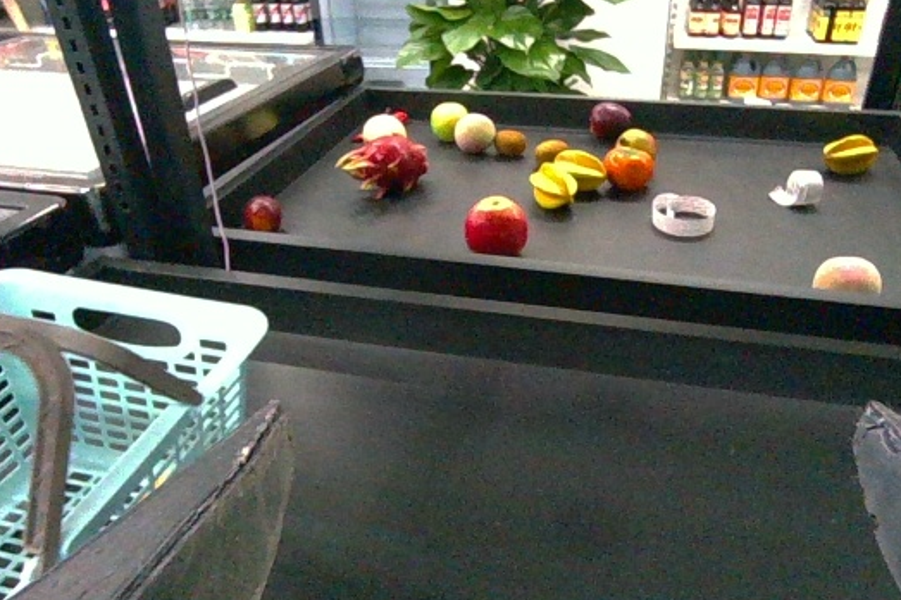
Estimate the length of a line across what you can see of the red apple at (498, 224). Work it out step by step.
Physical size ≈ 9.1 cm
Edges: (465, 222), (527, 227)
Size in the image = √((527 − 465)² + (227 − 222)²) = 62 px
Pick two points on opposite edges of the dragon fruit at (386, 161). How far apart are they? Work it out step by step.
Physical size ≈ 12.1 cm
Edges: (363, 189), (407, 138)
Size in the image = √((407 − 363)² + (189 − 138)²) = 67 px
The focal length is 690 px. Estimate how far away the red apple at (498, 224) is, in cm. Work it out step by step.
Depth = focal length × physical size ÷ size in the image = 690 × 9.1 ÷ 62 = 101.3 cm
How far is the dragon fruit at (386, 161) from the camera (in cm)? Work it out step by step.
Depth = focal length × physical size ÷ size in the image = 690 × 12.1 ÷ 67 = 124.6 cm
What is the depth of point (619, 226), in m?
1.099
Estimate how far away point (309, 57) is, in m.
1.536
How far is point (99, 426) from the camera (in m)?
0.580
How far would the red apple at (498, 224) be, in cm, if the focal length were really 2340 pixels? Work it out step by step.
Depth = focal length × physical size ÷ size in the image = 2340 × 9.1 ÷ 62 = 343.5 cm
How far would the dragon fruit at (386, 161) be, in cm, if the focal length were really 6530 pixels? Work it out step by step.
Depth = focal length × physical size ÷ size in the image = 6530 × 12.1 ÷ 67 = 1179.3 cm
